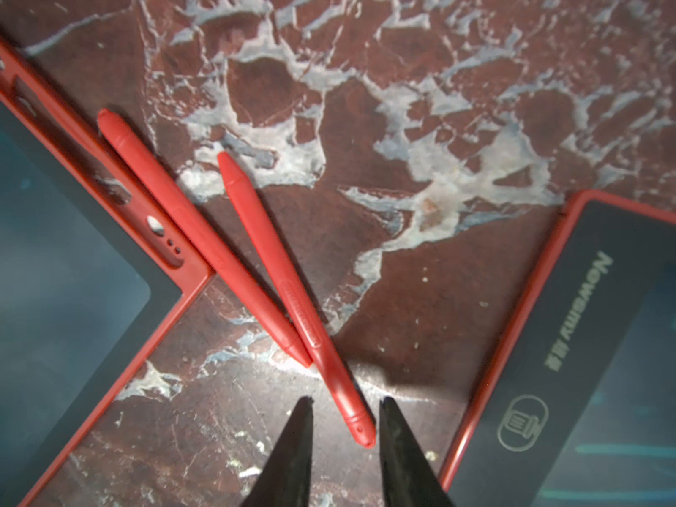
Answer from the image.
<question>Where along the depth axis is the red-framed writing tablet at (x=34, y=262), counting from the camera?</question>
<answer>0.122 metres</answer>
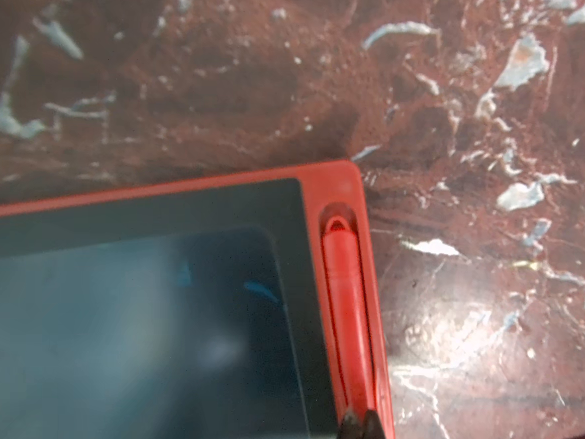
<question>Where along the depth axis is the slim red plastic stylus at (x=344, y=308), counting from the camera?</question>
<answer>0.087 metres</answer>
